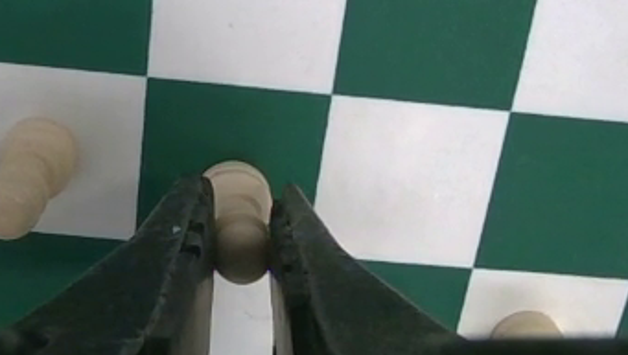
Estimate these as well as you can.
(1) What's the depth to the surface at (430, 137)? Tell me briefly.
Solution: Approximately 16.6 centimetres.
(2) How far is the surface at (369, 129) away from the surface at (129, 24)? Tell me briefly.
Solution: Just about 5.2 centimetres.
(3) Tell me the distance from the viewpoint to the surface at (371, 94). Tell me briefly.
Solution: Maybe 16.0 centimetres.
(4) For this image, determine the depth of the surface at (72, 308). Tell me briefly.
Solution: About 8.5 centimetres from the camera.
(5) Can you tell how far the surface at (468, 114) is from the camera? Tell me briefly.
Solution: About 16.4 centimetres from the camera.
(6) What distance separates the surface at (369, 129) from the camera? Tell me briefly.
Solution: Depth: 16.4 centimetres.
